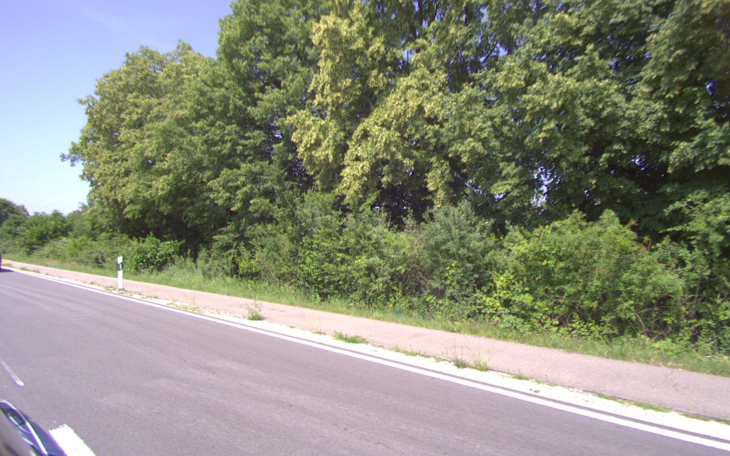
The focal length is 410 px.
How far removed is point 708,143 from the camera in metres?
7.59

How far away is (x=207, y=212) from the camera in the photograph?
22.8 m

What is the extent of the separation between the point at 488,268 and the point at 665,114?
4.49 m

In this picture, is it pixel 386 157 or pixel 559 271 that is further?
pixel 386 157

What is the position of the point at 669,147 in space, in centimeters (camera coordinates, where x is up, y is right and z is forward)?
(156, 611, 832)

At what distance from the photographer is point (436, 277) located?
11363 mm

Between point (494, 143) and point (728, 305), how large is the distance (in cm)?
527

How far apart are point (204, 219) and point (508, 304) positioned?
18246 mm

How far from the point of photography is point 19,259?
39.9 m

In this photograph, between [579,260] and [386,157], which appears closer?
[579,260]

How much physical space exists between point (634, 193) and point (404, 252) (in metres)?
5.25

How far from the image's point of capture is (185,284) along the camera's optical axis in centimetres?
1788

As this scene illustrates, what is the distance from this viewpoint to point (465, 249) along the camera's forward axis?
9747 millimetres

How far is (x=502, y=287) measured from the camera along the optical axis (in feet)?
29.7

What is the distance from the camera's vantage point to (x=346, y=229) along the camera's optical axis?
39.5 feet

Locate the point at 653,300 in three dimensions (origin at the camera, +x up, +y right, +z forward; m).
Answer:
(-1.27, 5.21, 7.45)

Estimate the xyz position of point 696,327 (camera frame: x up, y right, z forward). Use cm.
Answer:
(-175, 599, 746)

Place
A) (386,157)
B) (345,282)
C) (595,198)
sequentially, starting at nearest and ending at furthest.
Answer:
1. (595,198)
2. (345,282)
3. (386,157)

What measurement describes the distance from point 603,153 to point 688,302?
321 cm

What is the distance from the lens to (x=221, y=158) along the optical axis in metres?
20.3

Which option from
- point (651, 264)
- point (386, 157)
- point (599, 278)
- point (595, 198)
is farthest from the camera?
point (386, 157)

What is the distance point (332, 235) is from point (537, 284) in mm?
6024

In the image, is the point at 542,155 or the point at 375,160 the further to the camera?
the point at 375,160
